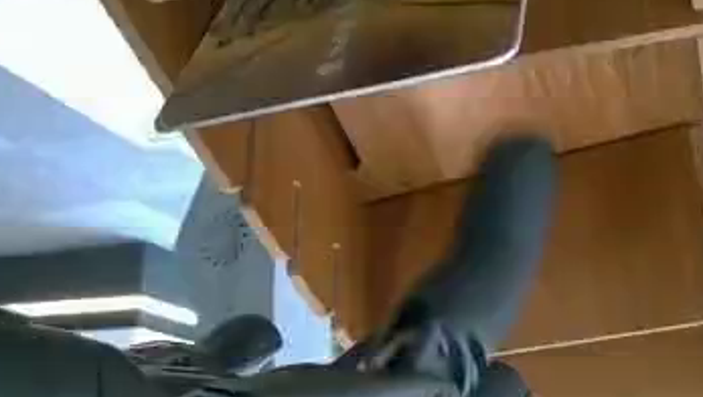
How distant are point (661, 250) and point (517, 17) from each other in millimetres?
120

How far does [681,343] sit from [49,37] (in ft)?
0.639

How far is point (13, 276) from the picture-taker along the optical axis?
11.133ft

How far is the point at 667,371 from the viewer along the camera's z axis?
0.238 meters

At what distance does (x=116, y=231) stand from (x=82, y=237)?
0.166m

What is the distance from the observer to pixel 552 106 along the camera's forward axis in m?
0.222

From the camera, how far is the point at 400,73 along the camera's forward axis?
0.112 metres

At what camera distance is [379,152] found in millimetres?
247

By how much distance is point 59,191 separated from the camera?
276.2 centimetres

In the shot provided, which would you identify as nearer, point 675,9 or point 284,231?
point 675,9

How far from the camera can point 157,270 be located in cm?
321.6

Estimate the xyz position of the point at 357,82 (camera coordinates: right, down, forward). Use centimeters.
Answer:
(0.1, -1.5, 11.5)

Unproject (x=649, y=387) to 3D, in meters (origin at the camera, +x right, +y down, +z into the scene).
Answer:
(0.082, 0.052, 0.239)

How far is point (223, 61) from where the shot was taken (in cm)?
13.3

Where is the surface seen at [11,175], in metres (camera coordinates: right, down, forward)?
(-1.012, -0.071, 2.630)

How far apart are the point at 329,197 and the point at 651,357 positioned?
99 millimetres

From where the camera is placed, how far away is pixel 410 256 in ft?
0.816

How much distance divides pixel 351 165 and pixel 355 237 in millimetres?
21

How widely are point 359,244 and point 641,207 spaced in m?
0.079
